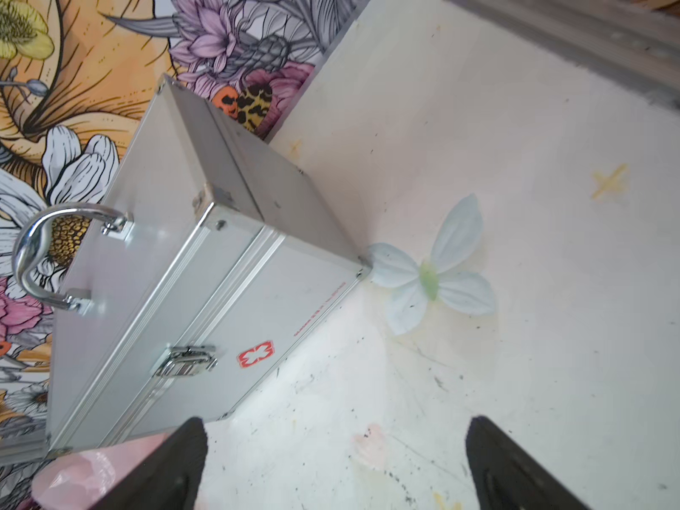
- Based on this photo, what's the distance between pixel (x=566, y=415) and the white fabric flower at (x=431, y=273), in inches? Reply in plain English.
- The 3D distance between pixel (x=566, y=415) and the white fabric flower at (x=431, y=273) comes to 5 inches.
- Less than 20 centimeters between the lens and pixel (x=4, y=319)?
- No.
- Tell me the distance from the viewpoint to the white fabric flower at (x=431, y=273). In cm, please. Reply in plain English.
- The range from the camera to the white fabric flower at (x=431, y=273) is 24 centimeters.
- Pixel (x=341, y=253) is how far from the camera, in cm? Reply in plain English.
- The depth of pixel (x=341, y=253) is 23 centimeters.
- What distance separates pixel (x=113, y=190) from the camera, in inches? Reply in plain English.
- Along the camera's viewing axis, pixel (x=113, y=190) is 10 inches out.
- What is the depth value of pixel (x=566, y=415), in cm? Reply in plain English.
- From where the picture was taken, pixel (x=566, y=415) is about 17 centimeters away.
